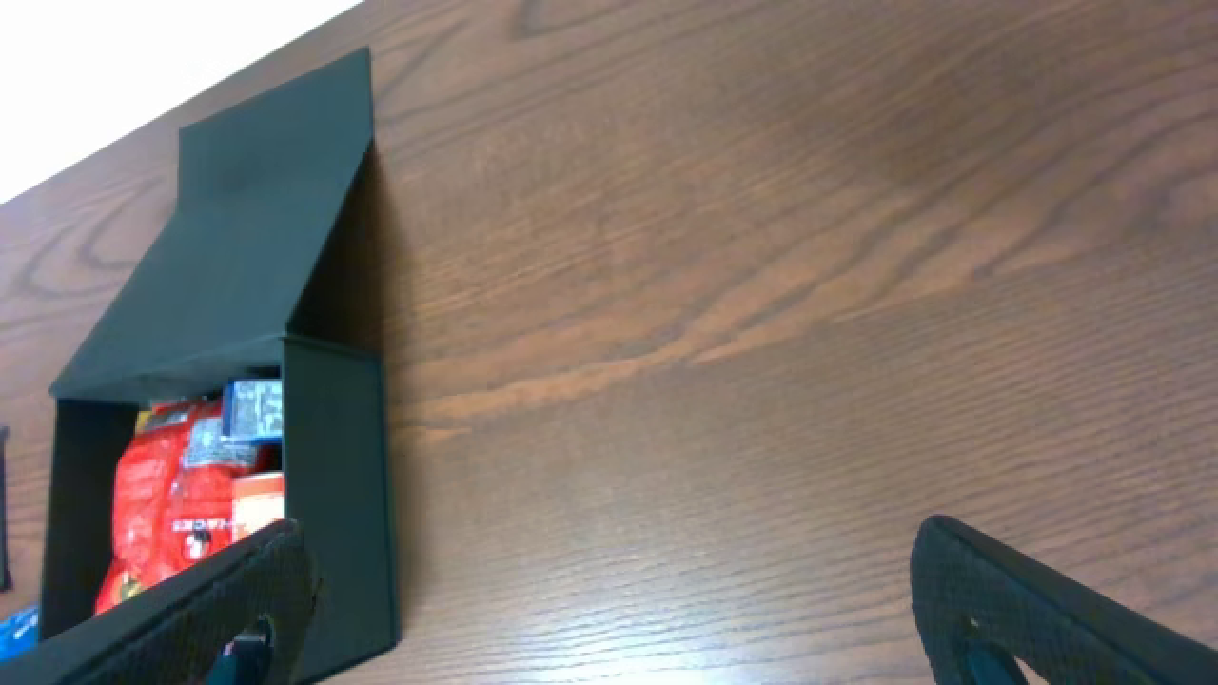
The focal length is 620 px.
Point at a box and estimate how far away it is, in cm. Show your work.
Pixel: (204, 324)
Endpoints: (58, 379), (377, 363)
Size in pixels = √((377 − 58)² + (379 − 363)²) = 319 px
Physical size ≈ 21.0 cm
Distance = focal length × physical size / size in pixels = 620 × 21.0 / 319 = 40.8 cm
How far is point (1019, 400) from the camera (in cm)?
28.0
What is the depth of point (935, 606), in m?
0.09
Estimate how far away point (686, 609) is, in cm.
31.4
